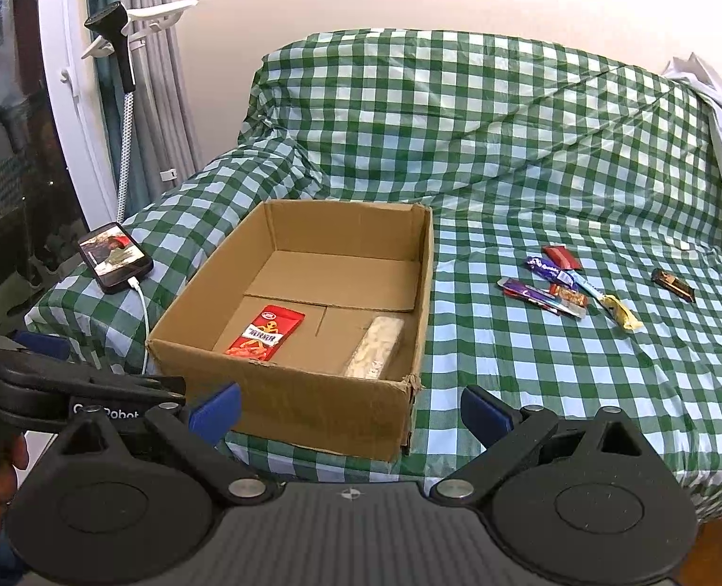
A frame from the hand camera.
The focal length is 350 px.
* **the spot at (x=505, y=167) z distance from camera:** 697 mm.
* **distance camera to the spot at (x=567, y=330):** 472 mm.
* **d(the spot at (x=129, y=83), the spot at (x=624, y=394)):** 1149 mm.
* **the spot at (x=58, y=215) camera distance:** 1725 mm.
* **the spot at (x=129, y=83) observed depth:** 612 mm.
* **camera range to the spot at (x=267, y=166):** 680 mm.
* **depth of the spot at (x=624, y=394):** 363 mm.
* **camera depth of the spot at (x=330, y=155):** 790 mm.
